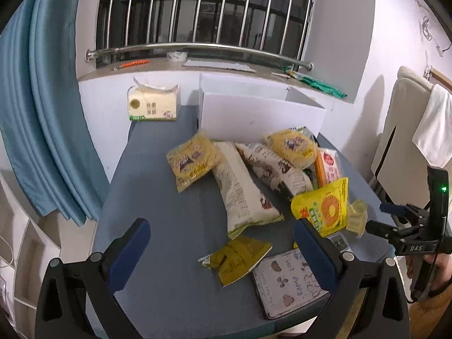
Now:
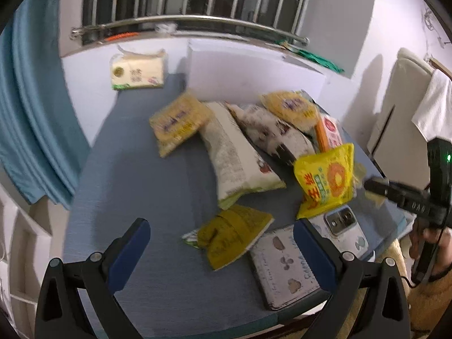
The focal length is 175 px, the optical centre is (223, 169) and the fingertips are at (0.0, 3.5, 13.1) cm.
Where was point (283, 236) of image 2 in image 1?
[280, 261]
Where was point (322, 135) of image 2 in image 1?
[320, 170]
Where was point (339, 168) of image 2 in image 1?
[333, 201]
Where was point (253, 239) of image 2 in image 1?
[255, 263]
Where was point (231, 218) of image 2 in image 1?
[237, 246]
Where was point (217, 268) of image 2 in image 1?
[226, 284]
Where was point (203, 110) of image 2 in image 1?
[215, 152]
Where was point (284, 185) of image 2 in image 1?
[283, 218]
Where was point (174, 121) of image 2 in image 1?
[190, 160]
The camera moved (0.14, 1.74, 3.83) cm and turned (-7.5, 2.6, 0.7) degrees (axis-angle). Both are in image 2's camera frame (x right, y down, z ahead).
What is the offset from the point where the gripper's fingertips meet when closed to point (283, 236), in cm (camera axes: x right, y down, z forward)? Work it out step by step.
Match in image 1: (280, 261)
Lens distortion: too large to triangulate
Depth ≈ 15.5 cm
Right of the camera ≈ 5.9 cm
Down from the camera ≈ 6.7 cm
Offset = (right, down, depth) − fingertips = (5.9, 6.7, 15.5) − (0.0, 3.5, 13.1) = (5.9, 3.2, 2.4) cm
Between the fingers? no
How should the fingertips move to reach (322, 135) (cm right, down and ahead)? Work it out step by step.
Match in image 1: (320, 170)
Lens distortion: too large to triangulate
Depth ≈ 24.1 cm
Right of the camera ≈ 15.8 cm
Down from the camera ≈ -5.4 cm
Offset = (right, down, depth) − fingertips = (15.8, -5.4, 24.1) − (0.0, 3.5, 13.1) = (15.8, -8.9, 11.0) cm
Between the fingers? no
